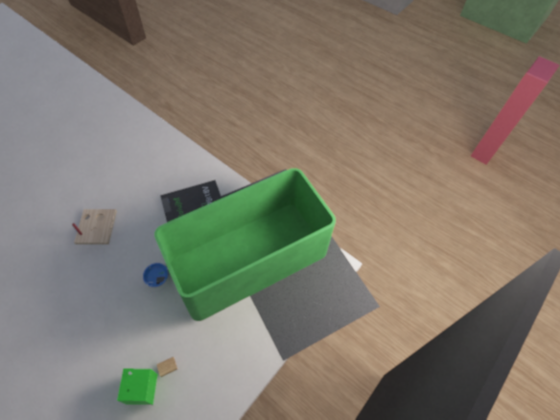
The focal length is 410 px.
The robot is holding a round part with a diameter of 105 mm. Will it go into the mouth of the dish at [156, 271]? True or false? false
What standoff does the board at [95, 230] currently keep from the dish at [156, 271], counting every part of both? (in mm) 143 mm
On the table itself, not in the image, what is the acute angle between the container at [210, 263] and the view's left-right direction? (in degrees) 29°
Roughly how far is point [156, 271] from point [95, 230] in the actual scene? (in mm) 229 mm
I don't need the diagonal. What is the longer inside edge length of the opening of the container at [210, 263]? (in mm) 393 mm
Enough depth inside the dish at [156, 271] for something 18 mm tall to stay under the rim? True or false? false
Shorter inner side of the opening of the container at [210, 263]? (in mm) 185 mm
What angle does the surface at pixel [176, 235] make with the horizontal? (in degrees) 90°
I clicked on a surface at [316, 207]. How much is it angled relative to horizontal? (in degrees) 90°
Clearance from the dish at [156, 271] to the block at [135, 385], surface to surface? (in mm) 208 mm
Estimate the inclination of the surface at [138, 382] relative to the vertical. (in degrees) 90°
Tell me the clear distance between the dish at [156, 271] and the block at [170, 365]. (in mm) 185 mm
